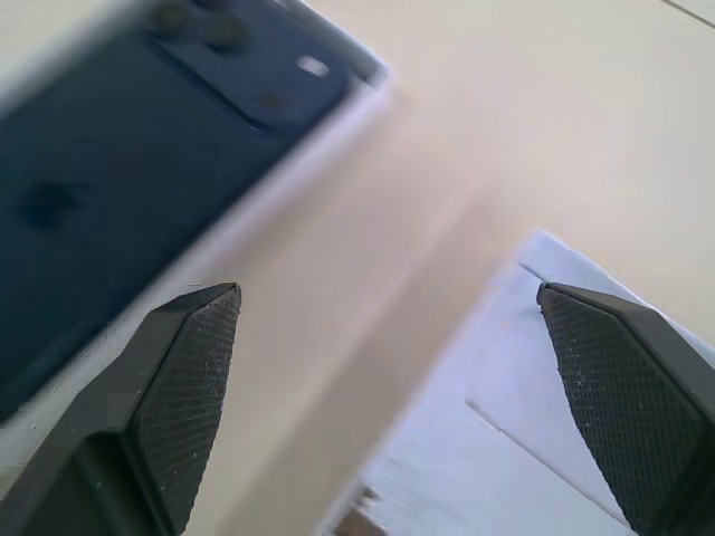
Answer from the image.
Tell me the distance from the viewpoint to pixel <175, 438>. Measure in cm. 7 cm.
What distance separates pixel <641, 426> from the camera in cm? 7 cm.
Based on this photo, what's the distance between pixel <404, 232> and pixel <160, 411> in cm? 12 cm.
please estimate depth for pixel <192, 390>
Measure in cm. 7 cm.
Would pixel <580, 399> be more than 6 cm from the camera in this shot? Yes.
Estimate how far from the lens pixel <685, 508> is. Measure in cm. 6 cm.
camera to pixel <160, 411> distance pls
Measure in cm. 6 cm.
